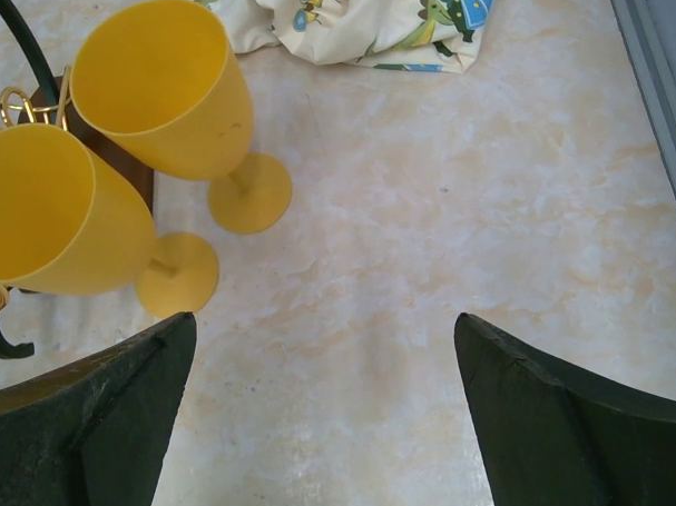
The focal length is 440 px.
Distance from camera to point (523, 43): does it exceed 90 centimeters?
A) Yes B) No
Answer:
B)
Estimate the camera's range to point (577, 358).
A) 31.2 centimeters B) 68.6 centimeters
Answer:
A)
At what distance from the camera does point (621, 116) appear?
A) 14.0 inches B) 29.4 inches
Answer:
A)
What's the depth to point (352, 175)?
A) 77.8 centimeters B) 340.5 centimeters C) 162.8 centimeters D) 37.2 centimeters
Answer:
D)
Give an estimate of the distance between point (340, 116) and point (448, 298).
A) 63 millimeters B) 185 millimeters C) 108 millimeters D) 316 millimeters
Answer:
B)
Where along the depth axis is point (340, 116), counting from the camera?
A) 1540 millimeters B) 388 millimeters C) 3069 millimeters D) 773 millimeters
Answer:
B)
